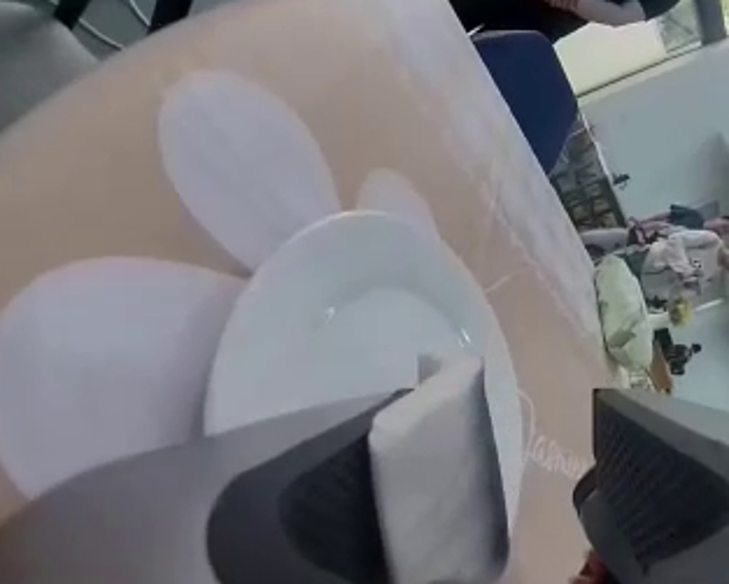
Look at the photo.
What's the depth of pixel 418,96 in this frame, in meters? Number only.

0.194

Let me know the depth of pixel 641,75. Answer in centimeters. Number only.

259.2

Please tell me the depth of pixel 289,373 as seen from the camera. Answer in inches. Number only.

4.0

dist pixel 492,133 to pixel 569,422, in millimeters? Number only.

260

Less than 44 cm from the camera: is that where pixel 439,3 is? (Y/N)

Y

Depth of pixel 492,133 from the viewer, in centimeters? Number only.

27.7

